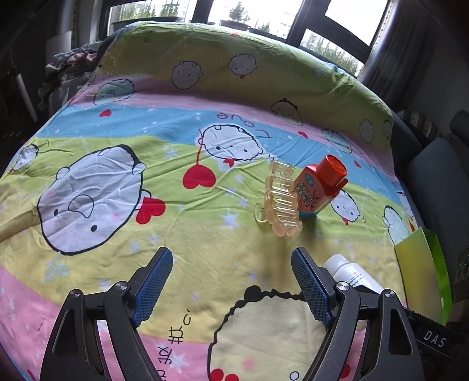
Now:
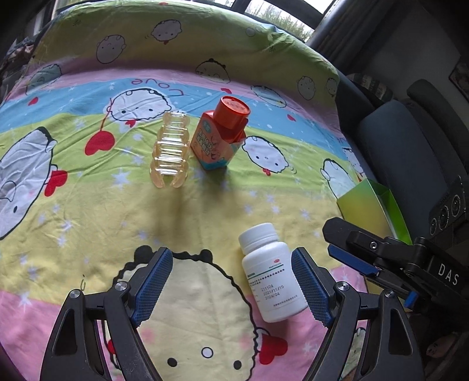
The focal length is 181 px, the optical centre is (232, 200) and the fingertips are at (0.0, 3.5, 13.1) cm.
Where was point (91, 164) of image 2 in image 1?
[193, 199]
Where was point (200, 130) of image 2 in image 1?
[301, 182]
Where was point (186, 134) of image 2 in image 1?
[291, 185]
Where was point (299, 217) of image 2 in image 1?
[367, 263]
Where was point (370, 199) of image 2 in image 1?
[422, 246]
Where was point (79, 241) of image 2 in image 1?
[184, 277]
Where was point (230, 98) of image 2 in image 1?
[332, 156]
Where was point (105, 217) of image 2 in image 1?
[217, 257]
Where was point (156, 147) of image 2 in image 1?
[269, 195]
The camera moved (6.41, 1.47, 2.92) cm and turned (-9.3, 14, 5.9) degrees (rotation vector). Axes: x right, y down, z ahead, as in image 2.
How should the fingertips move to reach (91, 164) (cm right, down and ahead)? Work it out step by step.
In image 1: (193, 199)
Lens distortion: too large to triangulate
Depth by eye ≈ 15.3 cm
Right of the camera ≈ -15.6 cm
Down from the camera ≈ -4.0 cm
Offset = (right, down, depth) - fingertips = (-15.6, -4.0, 15.3) - (0.0, 3.5, 13.1) = (-15.6, -7.5, 2.2) cm
Would closing now pinch that exact spot? no
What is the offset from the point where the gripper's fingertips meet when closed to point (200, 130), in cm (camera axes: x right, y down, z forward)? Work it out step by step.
In image 1: (301, 182)
Lens distortion: too large to triangulate
Depth by eye ≈ 19.2 cm
Right of the camera ≈ -3.6 cm
Down from the camera ≈ -7.9 cm
Offset = (right, down, depth) - fingertips = (-3.6, -7.9, 19.2) - (0.0, 3.5, 13.1) = (-3.6, -11.4, 6.1) cm
Would closing now pinch that exact spot? no
